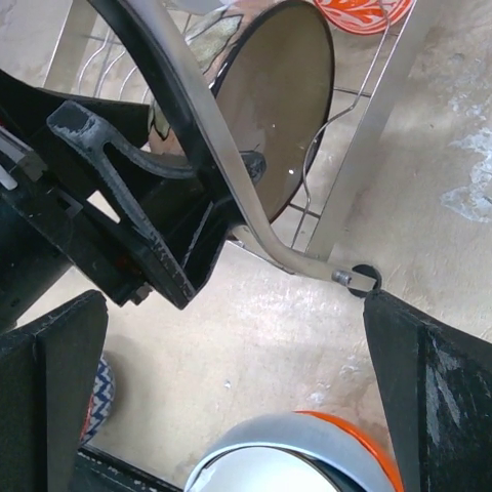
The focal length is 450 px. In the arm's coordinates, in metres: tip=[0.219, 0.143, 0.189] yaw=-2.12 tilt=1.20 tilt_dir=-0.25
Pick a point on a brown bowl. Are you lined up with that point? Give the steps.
Brown bowl: pixel (259, 41)
Spot straight below the gripper: (406, 320)
Gap right in the picture ≈ -0.011 m
Gap up in the picture ≈ 0.123 m
Picture right, in the arm's axes = (cos(yaw), sin(yaw)) = (cos(-2.12), sin(-2.12)) = (-0.522, -0.853)
Picture up, in the arm's axes = (-sin(yaw), cos(yaw)) = (0.853, -0.522)
Move = gap right × picture right + gap up × picture up = -0.011 × (-0.522, -0.853) + 0.123 × (0.853, -0.522) = (0.111, -0.055) m
Target = tip + move = (0.219, 0.143) + (0.111, -0.055) = (0.330, 0.088) m
Distance to move = √(0.111² + (-0.055)²) = 0.124 m
Lined up (within 0.02 m)? 0.124 ≥ 0.02, so no
